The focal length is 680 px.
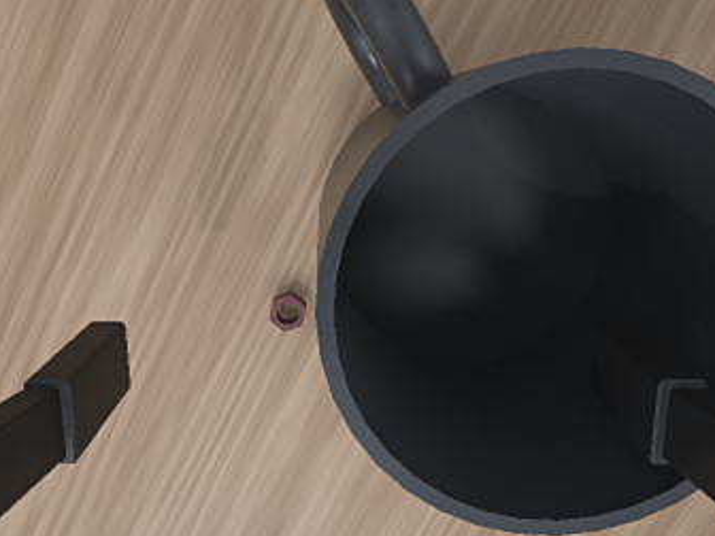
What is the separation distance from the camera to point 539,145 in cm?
18.5

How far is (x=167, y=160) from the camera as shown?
18.5 centimetres

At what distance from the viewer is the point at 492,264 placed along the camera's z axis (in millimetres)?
192

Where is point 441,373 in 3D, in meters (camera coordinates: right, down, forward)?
(0.023, 0.029, 0.187)

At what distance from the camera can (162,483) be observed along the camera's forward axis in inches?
8.13

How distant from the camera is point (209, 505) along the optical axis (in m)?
0.209

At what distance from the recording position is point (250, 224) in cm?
19.0

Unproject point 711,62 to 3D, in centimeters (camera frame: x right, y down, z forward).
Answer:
(9.5, -5.5, 18.6)

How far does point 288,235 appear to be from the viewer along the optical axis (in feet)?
0.627

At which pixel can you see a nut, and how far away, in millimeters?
[288,322], 194 millimeters

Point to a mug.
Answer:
[541, 258]

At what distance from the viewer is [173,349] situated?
0.646 ft

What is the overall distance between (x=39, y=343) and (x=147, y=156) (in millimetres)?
63
